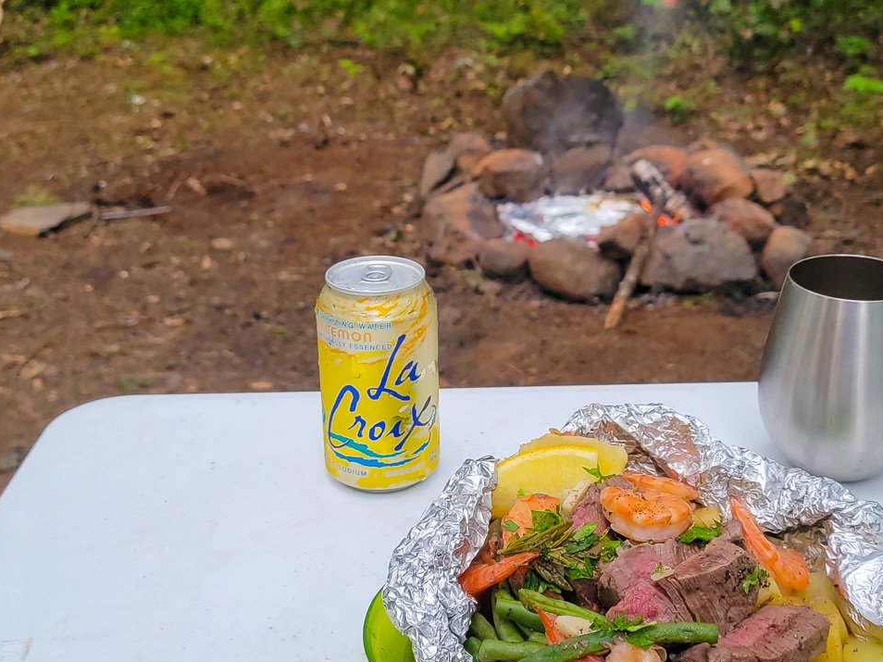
does the stainless steel wine tumbler exceed 2 m in distance from the camera
Return a boolean.
False
does the spot at (x=296, y=511) exceed 0.5 m in distance from the camera
Return a boolean.
True
does the la croix can exceed 0.55 m in distance from the camera
Return a boolean.
True
does the spot at (x=155, y=418) exceed 0.4 m in distance from the camera
Return a boolean.
True
does the spot at (x=262, y=603) exceed 2 m in distance from the camera
Return a boolean.
False
